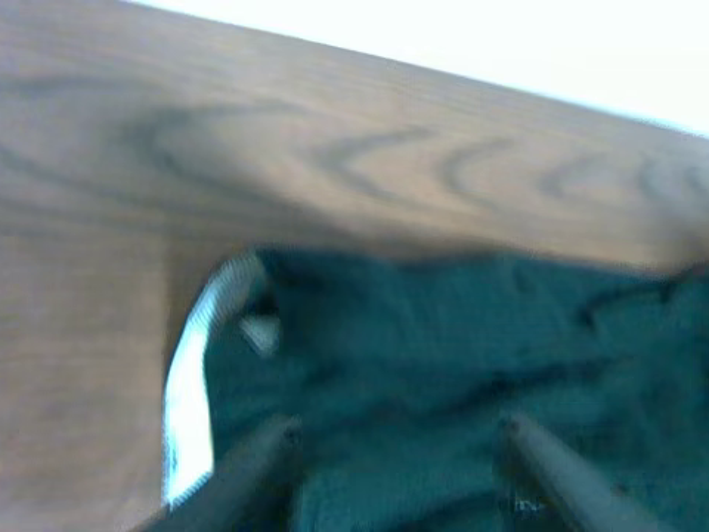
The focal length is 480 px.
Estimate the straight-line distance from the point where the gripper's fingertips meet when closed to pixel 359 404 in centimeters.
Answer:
18.0

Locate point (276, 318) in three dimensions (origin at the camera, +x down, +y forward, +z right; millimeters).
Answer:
(28, 264, -41)

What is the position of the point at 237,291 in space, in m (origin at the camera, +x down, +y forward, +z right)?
(0.014, 0.264, -0.062)

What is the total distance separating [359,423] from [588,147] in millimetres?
350

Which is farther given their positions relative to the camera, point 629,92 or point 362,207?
point 629,92

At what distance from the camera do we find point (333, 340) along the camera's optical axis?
0.887 ft

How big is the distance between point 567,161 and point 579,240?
0.08m

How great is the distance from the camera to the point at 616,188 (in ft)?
1.45

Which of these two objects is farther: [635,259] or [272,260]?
[635,259]

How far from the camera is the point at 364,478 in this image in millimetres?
252

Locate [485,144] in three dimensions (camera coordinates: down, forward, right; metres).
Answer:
(-0.100, 0.385, 0.108)

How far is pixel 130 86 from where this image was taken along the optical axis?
28.4 cm

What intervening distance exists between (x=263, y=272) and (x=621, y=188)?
362 mm

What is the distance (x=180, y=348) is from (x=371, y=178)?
0.16m

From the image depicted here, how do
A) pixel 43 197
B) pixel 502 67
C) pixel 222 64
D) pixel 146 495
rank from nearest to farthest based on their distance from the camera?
pixel 146 495 → pixel 43 197 → pixel 222 64 → pixel 502 67

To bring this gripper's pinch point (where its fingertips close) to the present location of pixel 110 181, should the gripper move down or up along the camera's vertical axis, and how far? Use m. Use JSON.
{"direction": "up", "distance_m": 0.078}

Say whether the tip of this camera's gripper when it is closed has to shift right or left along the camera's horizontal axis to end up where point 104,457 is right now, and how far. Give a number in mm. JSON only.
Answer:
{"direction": "left", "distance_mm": 118}

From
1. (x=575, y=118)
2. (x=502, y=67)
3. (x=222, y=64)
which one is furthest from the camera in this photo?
(x=575, y=118)

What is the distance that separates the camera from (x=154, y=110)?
0.28 m

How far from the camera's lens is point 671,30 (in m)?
0.37

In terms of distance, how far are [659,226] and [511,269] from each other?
0.22m

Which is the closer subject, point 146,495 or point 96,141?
point 146,495

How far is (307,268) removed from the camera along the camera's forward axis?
0.28 meters

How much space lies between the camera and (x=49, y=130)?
0.26m

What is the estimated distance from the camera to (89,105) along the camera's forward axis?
0.27m

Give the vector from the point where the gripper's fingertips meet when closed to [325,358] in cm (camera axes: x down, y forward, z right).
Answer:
(1.7, 17.1, -2.4)

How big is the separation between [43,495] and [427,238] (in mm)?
244
